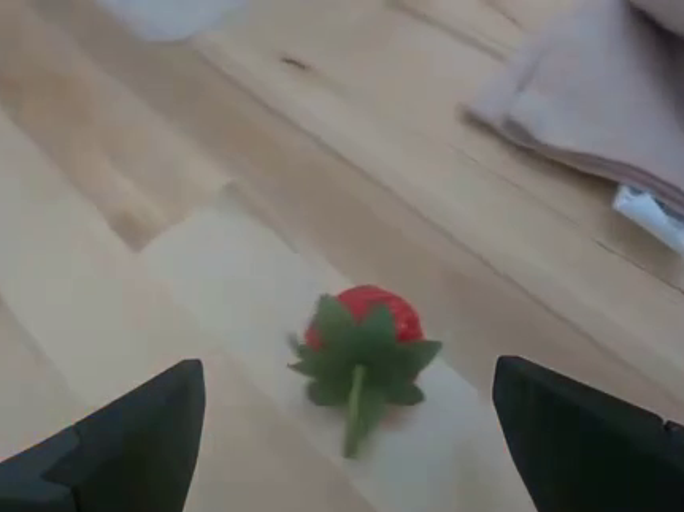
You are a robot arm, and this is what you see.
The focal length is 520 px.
1. With 12 o'clock as straight ahead, which is closer to the direction of the beige cloth at column 668, row 110 for a viewer in front of the camera looking back at it: 9 o'clock or 3 o'clock?
9 o'clock
2. Would the beige cloth at column 668, row 110 have to move rightward in the picture to reach its centre?
no
